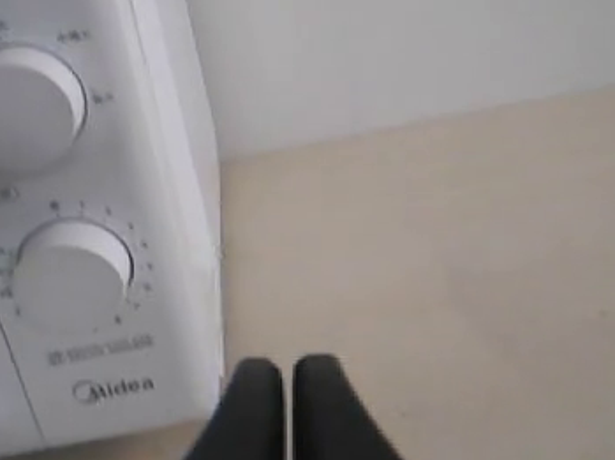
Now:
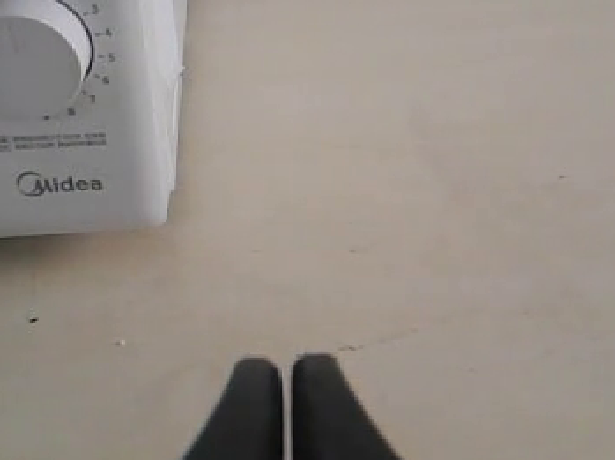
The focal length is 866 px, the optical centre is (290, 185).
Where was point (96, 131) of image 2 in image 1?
[142, 334]
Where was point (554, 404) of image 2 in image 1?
out of view
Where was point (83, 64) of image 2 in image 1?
[124, 276]
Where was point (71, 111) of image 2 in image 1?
[117, 320]
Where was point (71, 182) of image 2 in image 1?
[123, 384]
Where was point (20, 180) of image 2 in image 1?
[75, 390]
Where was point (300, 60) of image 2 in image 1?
[330, 228]
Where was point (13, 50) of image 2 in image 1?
[59, 275]
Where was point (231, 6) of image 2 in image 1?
[261, 183]
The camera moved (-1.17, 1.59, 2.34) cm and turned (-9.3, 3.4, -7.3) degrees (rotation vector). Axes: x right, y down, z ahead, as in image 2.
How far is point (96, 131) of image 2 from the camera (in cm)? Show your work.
Match in image 1: (142, 334)
Lens distortion: small
With the camera's turn undone = (142, 334) rotated by (9.3, -3.4, 7.3) degrees = (82, 170)
Shift in y = 170 − 131 = 39 px
Pixels from centre = 170 − 185 = -15 px
Depth = (focal length × move down − pixels from centre × move ahead) / shift = (866 × 1.59 − (-15) × 2.34) / 39 = (1376.94 − (-35.1)) / 39 = 1412.04 / 39 = 36.2 cm
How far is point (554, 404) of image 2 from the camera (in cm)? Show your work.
Match in image 1: out of view, so can't triangulate
Estimated depth ≈ 33.3 cm
